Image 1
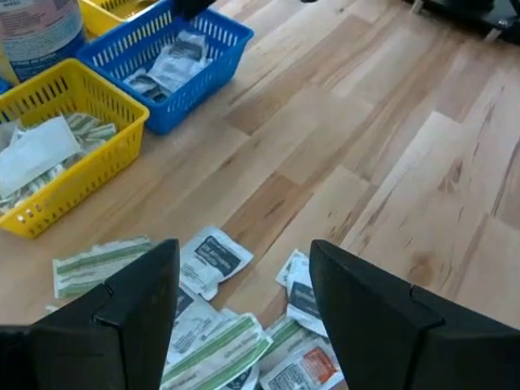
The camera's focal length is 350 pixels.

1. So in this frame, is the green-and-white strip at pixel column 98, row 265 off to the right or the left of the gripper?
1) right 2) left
2)
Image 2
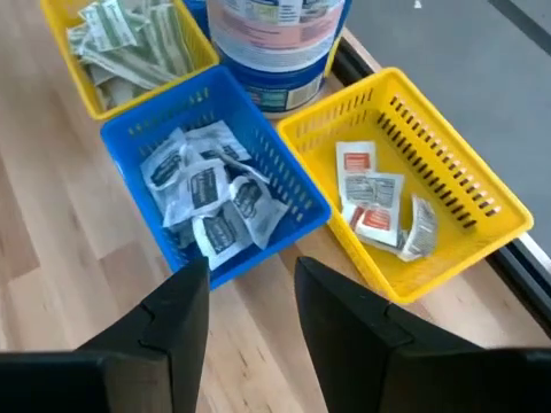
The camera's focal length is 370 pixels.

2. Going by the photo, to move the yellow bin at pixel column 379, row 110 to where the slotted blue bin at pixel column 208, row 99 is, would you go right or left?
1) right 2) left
2)
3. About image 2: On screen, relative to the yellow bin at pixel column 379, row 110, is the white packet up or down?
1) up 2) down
2)
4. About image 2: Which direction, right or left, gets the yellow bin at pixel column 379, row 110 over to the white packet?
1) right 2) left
2)
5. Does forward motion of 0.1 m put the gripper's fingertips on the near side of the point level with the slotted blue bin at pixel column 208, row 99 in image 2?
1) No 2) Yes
2)
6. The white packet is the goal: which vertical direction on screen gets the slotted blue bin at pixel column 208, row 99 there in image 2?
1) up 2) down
2)
